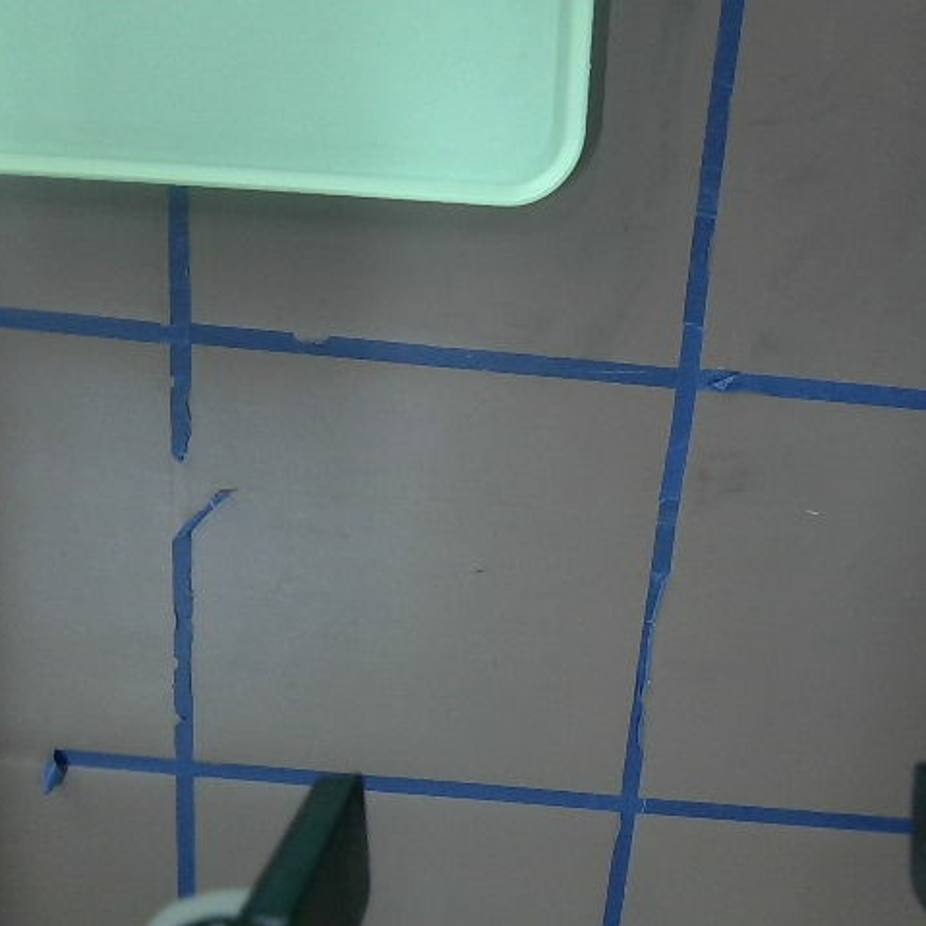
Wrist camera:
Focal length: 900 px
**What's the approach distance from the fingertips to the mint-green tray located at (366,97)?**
25.9cm.

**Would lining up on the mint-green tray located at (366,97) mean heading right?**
No.

